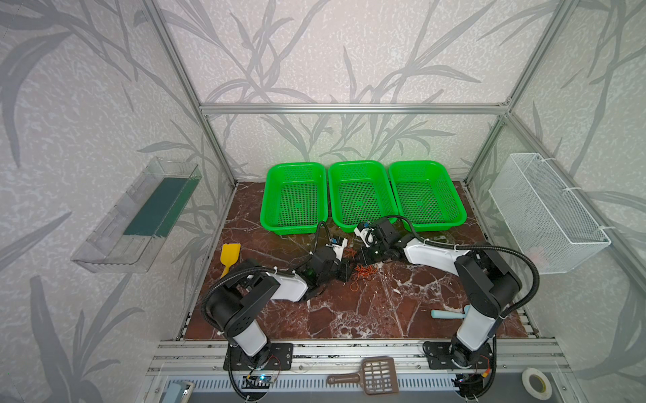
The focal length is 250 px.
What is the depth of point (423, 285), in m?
0.901
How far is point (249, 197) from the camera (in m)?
1.172
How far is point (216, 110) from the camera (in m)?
0.955
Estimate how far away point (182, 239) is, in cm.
90.2
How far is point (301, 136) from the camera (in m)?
1.089
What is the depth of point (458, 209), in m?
1.026
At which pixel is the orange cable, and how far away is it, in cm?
(374, 277), 92.0 cm
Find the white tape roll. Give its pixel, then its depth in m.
(529, 371), 0.719 m
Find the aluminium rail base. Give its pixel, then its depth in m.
(514, 357), 0.768 m
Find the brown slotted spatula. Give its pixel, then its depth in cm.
(378, 376), 72.5 cm
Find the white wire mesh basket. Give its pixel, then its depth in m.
(562, 238), 0.617 m
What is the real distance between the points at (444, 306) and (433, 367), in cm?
19.8
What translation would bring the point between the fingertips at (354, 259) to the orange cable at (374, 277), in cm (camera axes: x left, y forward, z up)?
-7.5, 0.3, -7.1
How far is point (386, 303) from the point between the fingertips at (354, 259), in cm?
18.6
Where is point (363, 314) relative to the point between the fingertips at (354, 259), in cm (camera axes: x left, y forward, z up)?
-2.7, -8.2, -16.9
